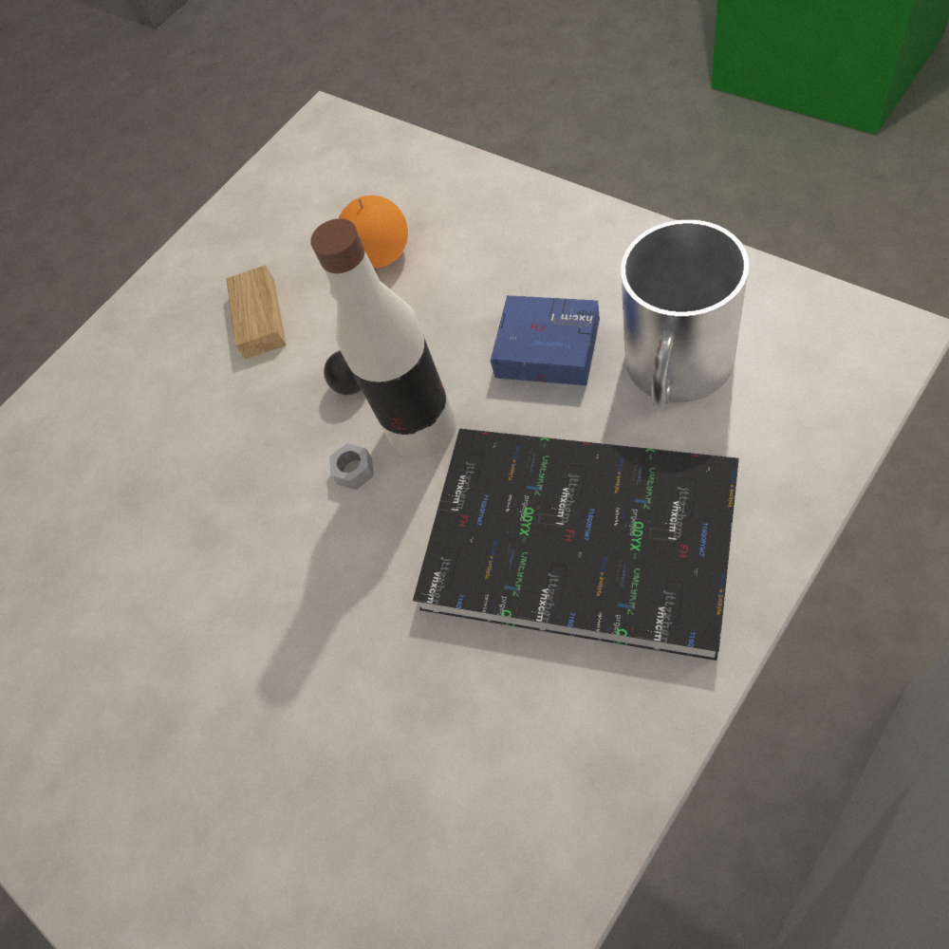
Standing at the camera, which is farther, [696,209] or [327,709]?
[696,209]

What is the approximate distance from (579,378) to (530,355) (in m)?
0.04

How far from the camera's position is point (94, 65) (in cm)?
260.2

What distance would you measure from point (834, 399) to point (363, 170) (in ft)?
1.75

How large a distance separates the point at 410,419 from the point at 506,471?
0.09 meters

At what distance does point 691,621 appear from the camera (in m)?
0.58

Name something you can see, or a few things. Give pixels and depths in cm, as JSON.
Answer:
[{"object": "book", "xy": [584, 541], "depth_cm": 61.8}, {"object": "block", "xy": [255, 312], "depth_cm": 78.9}]

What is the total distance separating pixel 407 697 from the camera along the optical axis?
2.002 ft

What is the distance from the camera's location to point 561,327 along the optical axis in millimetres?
708

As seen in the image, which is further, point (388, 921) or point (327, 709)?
point (327, 709)

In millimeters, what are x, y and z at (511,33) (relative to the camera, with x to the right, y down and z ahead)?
(103, -1210, 2294)

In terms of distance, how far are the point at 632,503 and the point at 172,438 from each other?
1.385ft

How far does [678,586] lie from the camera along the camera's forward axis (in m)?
0.59

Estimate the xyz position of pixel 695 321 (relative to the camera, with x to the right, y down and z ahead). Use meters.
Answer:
(0.156, -0.109, 0.592)

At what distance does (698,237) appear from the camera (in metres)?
0.64

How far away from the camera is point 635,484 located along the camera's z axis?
632mm

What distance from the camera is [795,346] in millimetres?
689

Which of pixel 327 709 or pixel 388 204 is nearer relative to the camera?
pixel 327 709
